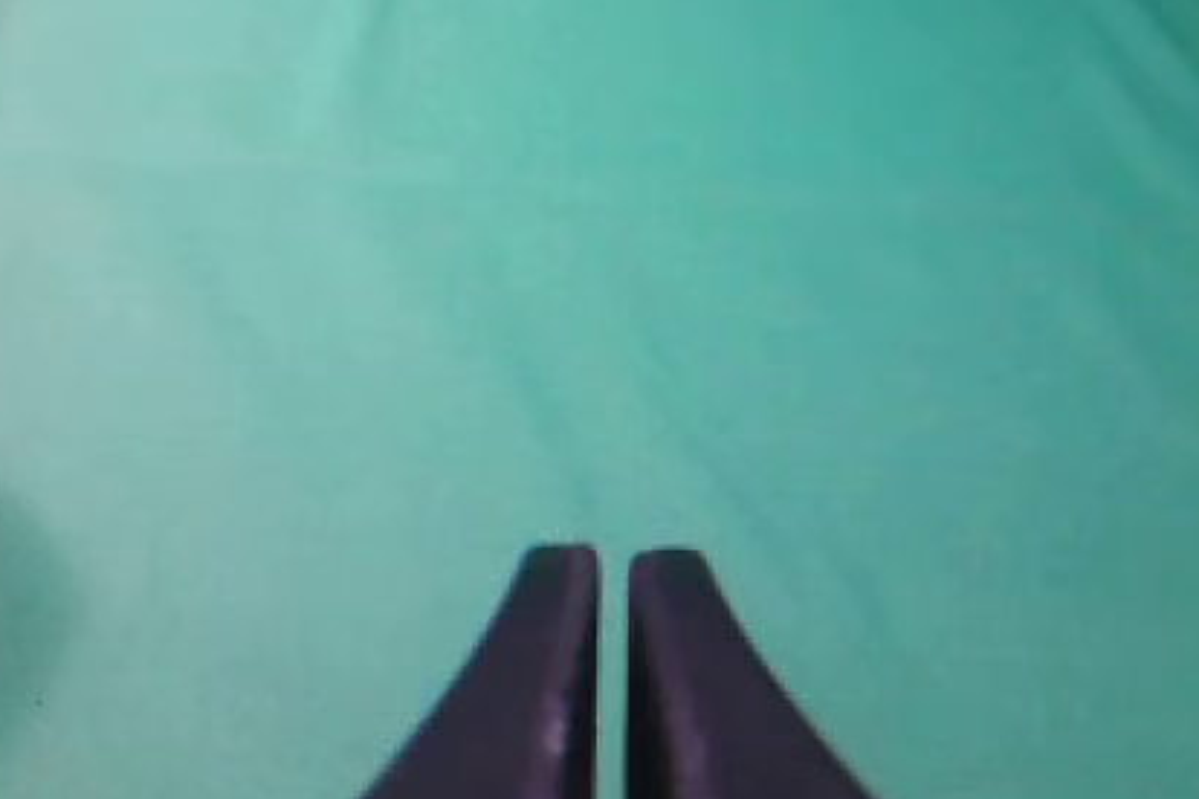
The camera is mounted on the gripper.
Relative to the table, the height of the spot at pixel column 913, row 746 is 0cm.
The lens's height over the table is 23cm.
